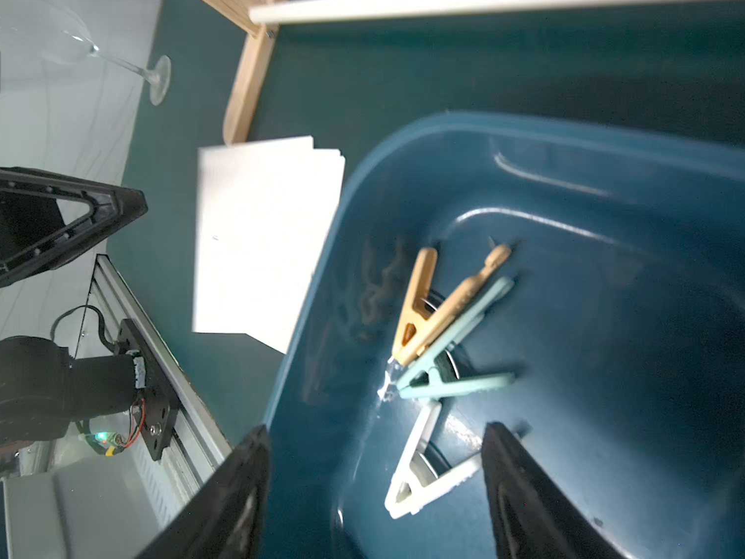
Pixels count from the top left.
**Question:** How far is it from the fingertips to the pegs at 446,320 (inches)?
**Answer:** around 3.4 in

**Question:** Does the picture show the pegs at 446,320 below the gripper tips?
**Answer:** no

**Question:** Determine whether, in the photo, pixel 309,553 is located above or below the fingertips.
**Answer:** below

